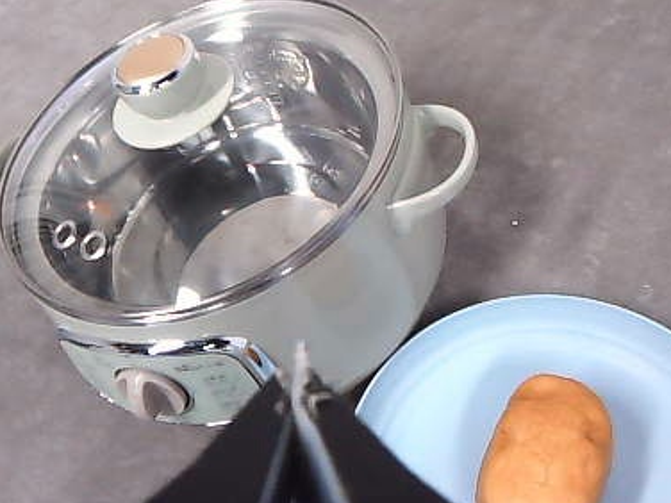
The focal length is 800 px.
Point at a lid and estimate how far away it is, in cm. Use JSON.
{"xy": [216, 148], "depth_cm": 55.0}
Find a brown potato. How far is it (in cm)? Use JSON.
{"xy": [545, 466], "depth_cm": 35.8}
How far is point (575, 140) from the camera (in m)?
0.541
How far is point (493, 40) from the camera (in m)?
0.625
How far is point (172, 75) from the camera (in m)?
0.404
